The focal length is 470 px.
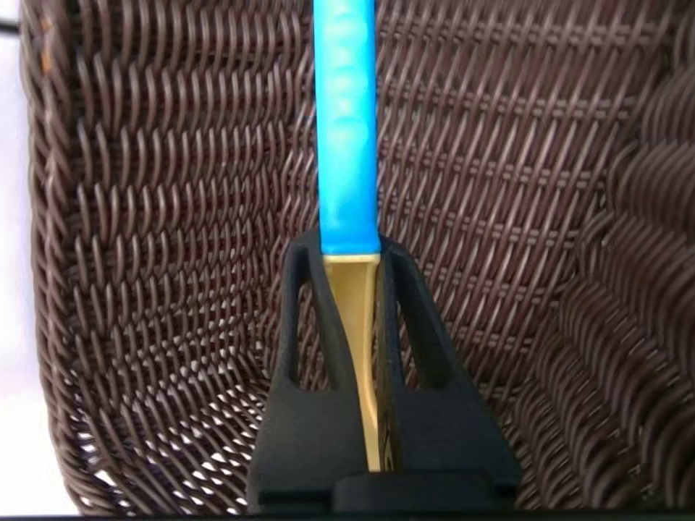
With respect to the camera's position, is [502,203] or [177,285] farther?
[177,285]

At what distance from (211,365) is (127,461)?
0.06 meters

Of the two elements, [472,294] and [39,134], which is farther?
[472,294]

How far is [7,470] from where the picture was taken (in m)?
0.19

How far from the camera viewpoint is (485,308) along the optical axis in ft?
0.59

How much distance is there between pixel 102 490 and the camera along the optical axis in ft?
0.60

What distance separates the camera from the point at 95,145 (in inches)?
5.89

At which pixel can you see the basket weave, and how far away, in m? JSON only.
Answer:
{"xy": [157, 218], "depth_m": 0.178}

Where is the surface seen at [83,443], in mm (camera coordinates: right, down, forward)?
(-109, 75, 184)

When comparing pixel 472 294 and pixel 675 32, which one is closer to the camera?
pixel 675 32

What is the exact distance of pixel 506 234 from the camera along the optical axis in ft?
0.56

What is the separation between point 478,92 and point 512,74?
0.47 inches

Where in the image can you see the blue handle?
[347, 123]

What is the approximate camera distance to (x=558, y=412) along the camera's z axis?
14.2 centimetres

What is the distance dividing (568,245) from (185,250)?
0.15 m

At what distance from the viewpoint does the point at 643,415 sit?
0.10 m

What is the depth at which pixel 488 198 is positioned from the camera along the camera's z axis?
172 millimetres

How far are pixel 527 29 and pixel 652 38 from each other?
0.113 feet

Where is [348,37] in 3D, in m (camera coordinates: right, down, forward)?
(0.000, -0.045, 0.095)
